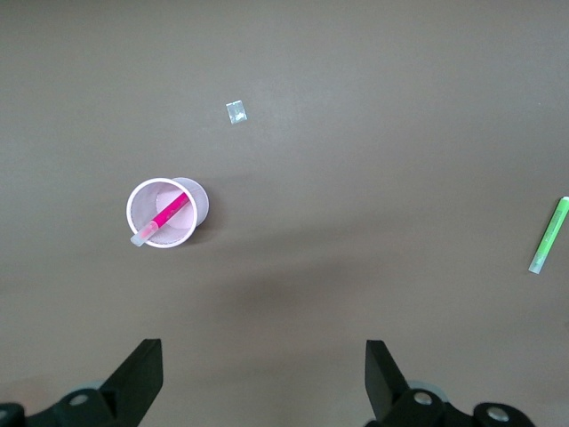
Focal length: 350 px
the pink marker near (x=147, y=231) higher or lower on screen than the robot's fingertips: higher
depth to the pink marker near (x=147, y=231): 43.6 centimeters
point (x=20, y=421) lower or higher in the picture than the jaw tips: lower
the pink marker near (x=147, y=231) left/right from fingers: left by 16.8 centimeters
